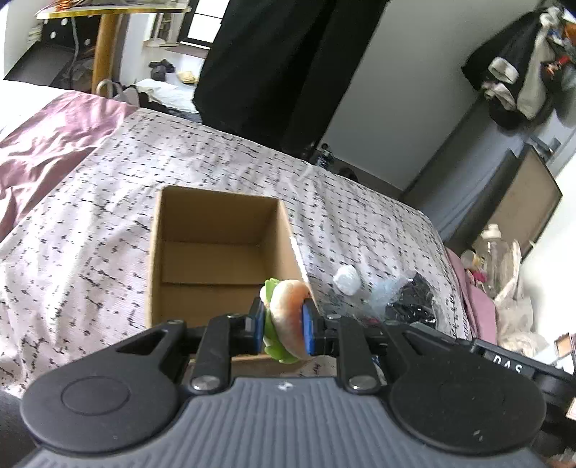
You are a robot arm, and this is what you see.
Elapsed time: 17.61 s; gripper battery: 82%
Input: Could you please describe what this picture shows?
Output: A dark gripper holds an orange, white and green item over an open box on a patterned cloth, with a few other items lying to the right and a room with bags and furniture behind.
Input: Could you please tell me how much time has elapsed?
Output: The elapsed time is 17.61 s.
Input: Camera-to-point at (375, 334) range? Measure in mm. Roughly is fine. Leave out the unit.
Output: 90
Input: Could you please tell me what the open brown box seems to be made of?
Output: It seems to be made of cardboard.
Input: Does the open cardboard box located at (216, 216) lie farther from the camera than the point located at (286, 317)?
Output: yes
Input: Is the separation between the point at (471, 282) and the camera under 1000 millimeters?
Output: yes
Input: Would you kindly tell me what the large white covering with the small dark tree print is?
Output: It appears to be a patterned cloth, such as a bedspread.
